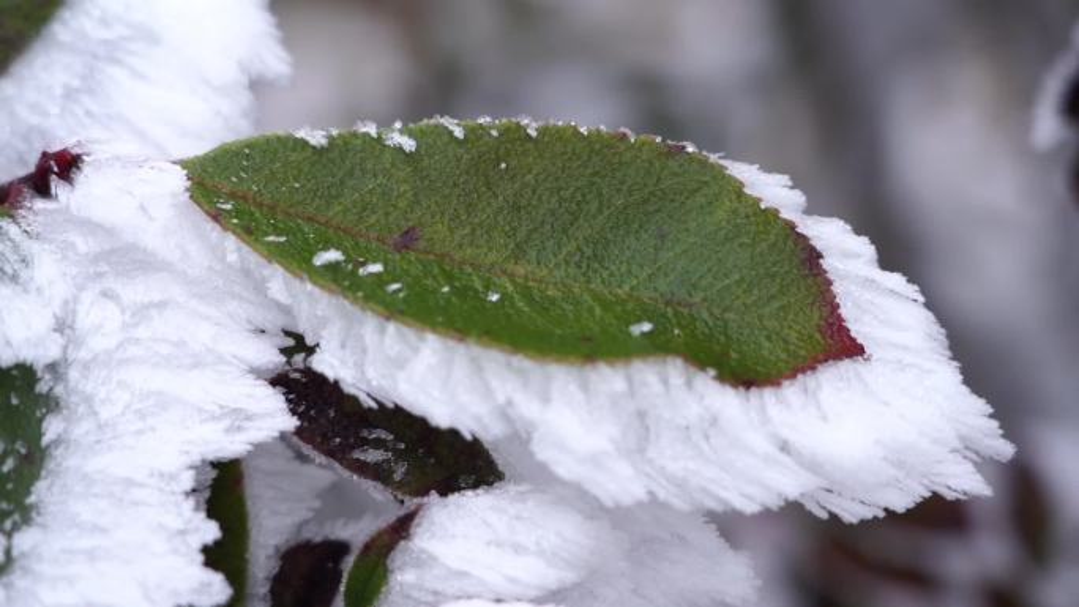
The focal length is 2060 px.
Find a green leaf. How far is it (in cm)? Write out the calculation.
Position in the image: (538, 245)
Opposite edges: (188, 174), (832, 301)
Size in pixels = sqrt((832 - 188)^2 + (301 - 174)^2) = 656 px
Actual size: about 5.1 cm
Depth = focal length * actual size / size in pixels = 2060 * 5.1 / 656 = 16.0 cm
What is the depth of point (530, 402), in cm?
14.8
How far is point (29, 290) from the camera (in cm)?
16.4
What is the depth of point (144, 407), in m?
0.16
